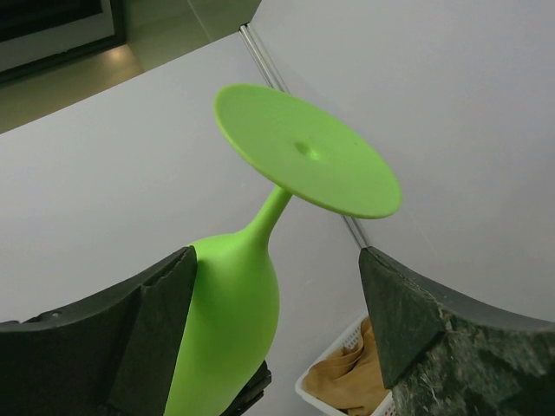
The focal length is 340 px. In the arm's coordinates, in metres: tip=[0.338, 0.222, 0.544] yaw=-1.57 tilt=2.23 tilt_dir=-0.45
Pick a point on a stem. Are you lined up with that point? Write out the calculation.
Stem: pixel (258, 230)
Spot straight below the gripper: (279, 254)
Error right in the picture ≈ -0.002 m
Error up in the picture ≈ -0.005 m (measured in the arm's xy plane; from this camera angle, the point appears above the landing spot)
Picture right, in the arm's axes = (cos(yaw), sin(yaw)) = (cos(-1.57), sin(-1.57)) = (0.001, -1.000)
Picture up, in the arm's axes = (-sin(yaw), cos(yaw)) = (1.000, 0.001)
Move = error right · picture right + error up · picture up = -0.002 · (0.001, -1.000) + (-0.005) · (1.000, 0.001) = (-0.005, 0.002) m
Target = tip + move = (0.338, 0.222) + (-0.005, 0.002) = (0.333, 0.224) m
Length of the move = √((-0.005)² + 0.002²) = 0.005 m
Lined up (within 0.02 m)? 0.005 < 0.02, so yes
